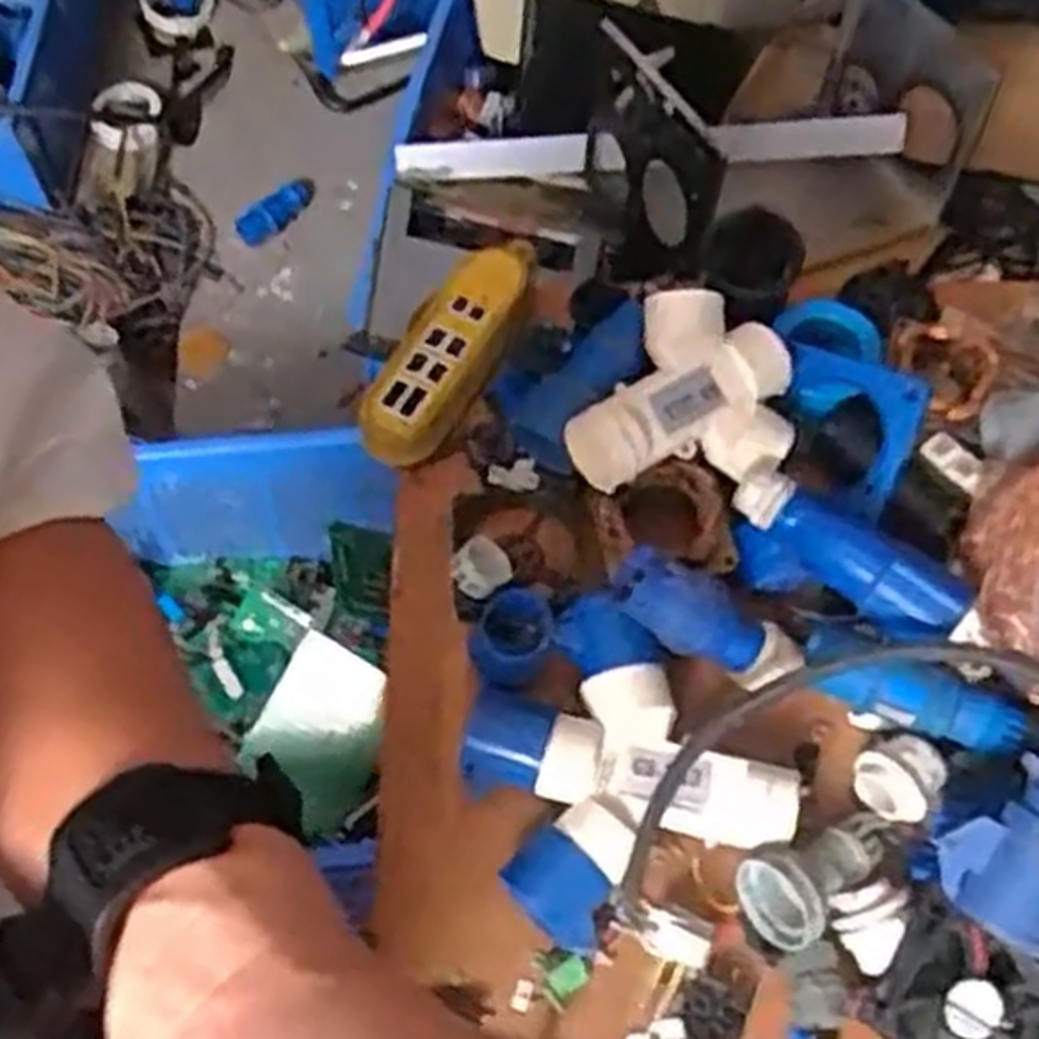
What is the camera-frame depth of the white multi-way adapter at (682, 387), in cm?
79.8
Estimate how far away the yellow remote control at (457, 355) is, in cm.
89.7
